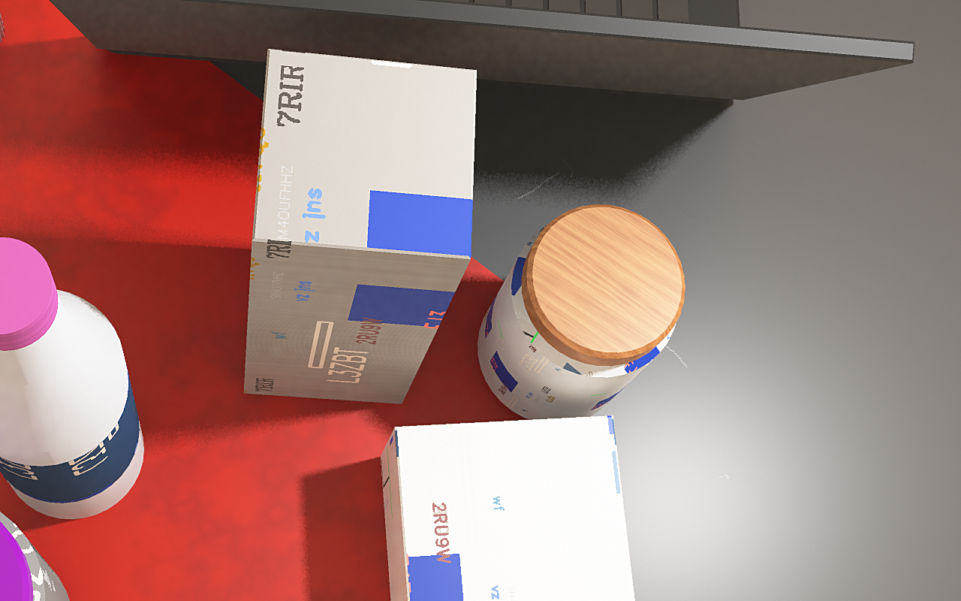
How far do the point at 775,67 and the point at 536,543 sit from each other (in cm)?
21.8

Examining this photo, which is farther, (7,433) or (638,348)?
(638,348)

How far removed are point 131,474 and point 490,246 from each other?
0.20 metres

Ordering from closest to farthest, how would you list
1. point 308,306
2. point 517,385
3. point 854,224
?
1. point 308,306
2. point 517,385
3. point 854,224

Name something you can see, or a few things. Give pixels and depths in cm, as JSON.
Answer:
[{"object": "box", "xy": [356, 223], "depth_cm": 48.4}]

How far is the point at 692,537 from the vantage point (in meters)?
0.68

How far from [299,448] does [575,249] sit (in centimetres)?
16.4

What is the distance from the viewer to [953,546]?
700 millimetres

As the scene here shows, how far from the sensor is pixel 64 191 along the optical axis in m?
0.68

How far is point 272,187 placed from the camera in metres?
0.48

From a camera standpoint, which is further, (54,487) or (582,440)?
(582,440)

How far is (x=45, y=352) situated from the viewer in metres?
0.46

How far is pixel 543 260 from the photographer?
0.59 meters

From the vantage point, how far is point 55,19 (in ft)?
2.32

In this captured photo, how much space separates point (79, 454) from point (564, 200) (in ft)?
0.95

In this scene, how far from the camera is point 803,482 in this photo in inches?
27.47

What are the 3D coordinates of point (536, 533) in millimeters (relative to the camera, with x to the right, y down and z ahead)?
(23, 96, 606)

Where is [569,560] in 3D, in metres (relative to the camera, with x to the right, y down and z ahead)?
(0.037, 0.107, 0.605)
